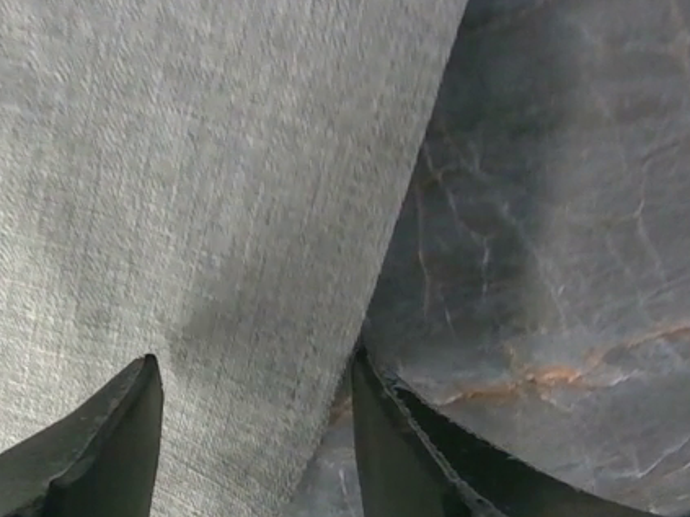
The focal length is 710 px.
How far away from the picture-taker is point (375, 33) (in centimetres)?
13.1

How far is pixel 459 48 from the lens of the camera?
132mm

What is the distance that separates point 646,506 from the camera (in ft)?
0.521

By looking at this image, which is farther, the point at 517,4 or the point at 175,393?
the point at 175,393

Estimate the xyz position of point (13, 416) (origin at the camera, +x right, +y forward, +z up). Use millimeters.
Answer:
(-84, 168, -40)

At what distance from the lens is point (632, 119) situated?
0.134m

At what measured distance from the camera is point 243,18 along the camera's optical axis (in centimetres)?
13.3

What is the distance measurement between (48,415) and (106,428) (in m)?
0.082

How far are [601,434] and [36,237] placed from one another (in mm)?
130

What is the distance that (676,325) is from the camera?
14.5cm

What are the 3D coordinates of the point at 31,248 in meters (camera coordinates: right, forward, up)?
(-0.071, 0.153, 0.002)

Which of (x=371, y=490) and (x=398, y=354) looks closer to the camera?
(x=371, y=490)

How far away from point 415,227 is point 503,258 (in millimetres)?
18

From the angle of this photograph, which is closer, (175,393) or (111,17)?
(111,17)

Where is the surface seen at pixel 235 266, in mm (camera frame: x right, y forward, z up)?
(-24, 149, -2)

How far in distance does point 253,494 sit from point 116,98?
0.097 metres

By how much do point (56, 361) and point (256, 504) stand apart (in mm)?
60

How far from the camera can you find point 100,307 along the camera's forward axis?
0.156 metres

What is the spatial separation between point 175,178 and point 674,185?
95 millimetres

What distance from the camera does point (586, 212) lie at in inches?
5.50

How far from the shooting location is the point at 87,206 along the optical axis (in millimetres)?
148
